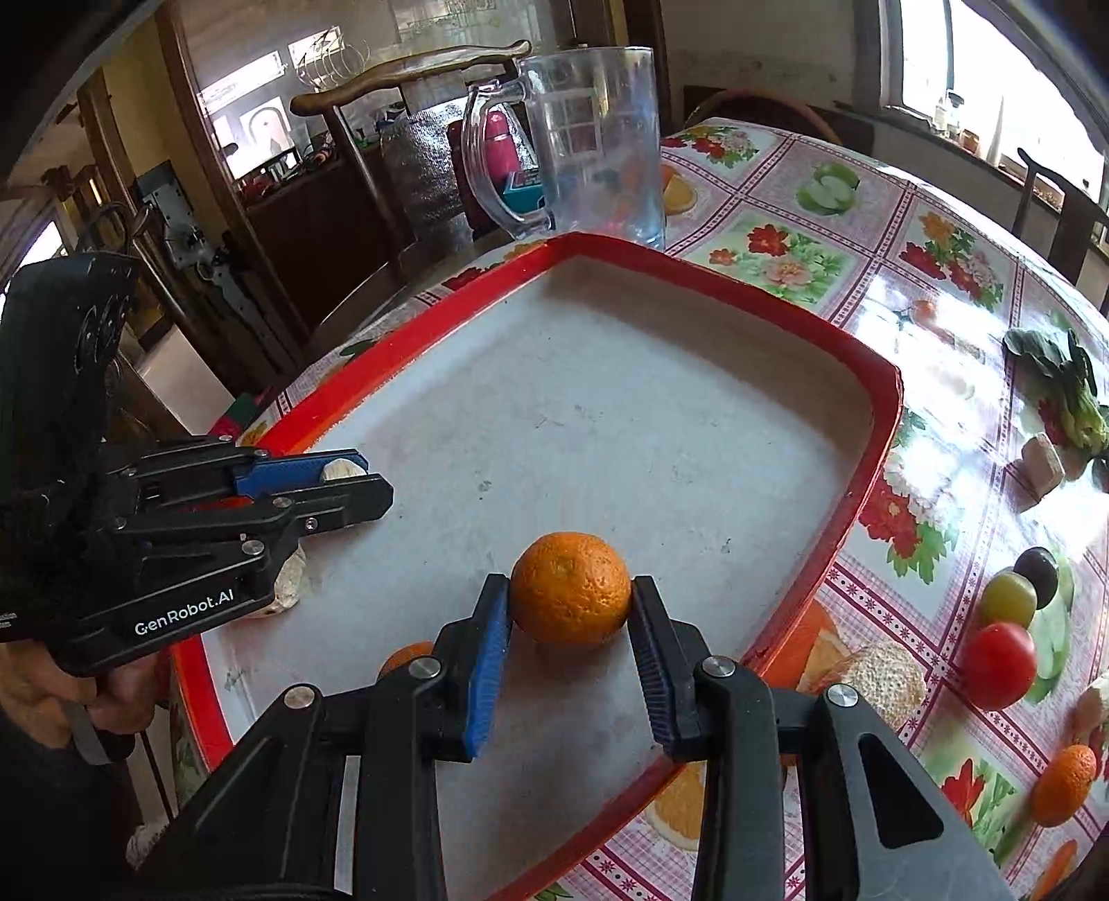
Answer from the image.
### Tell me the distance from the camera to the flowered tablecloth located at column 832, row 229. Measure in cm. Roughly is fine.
approximately 24 centimetres

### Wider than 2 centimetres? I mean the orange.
yes

